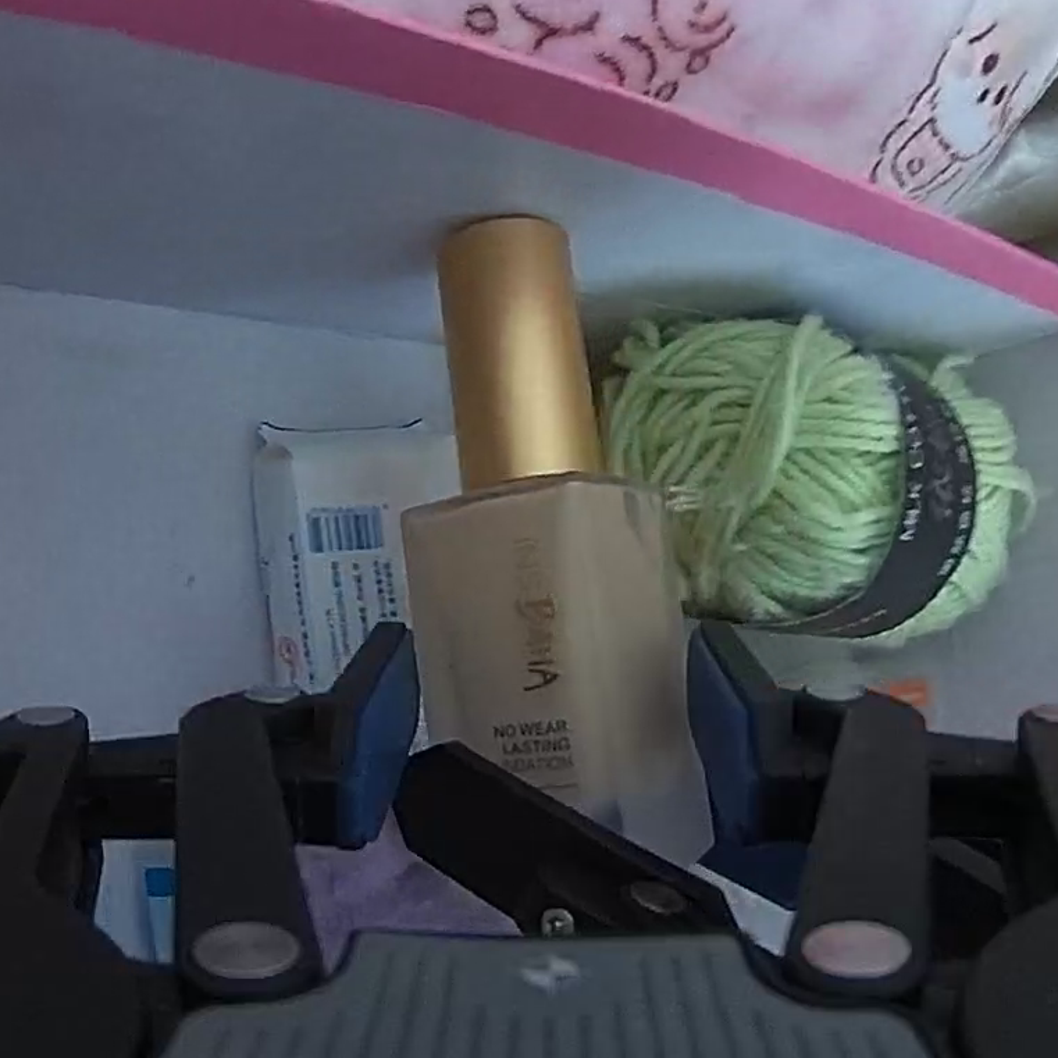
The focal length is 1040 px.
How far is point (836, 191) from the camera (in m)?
0.166
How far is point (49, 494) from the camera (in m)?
0.178
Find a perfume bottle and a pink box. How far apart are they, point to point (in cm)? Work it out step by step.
Perfume bottle: pixel (545, 588), depth ≈ 14.4 cm
Pink box: pixel (82, 205), depth ≈ 14.9 cm
Gap across the image ≈ 9.2 cm
Depth gap = 14.9 - 14.4 = 0.5 cm
Distance = sqrt(gap across the image^2 + depth gap^2) = sqrt(9.2^2 + 0.5^2) = 9.2 cm
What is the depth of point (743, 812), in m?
0.106
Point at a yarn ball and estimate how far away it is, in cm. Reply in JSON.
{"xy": [769, 437], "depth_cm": 19.8}
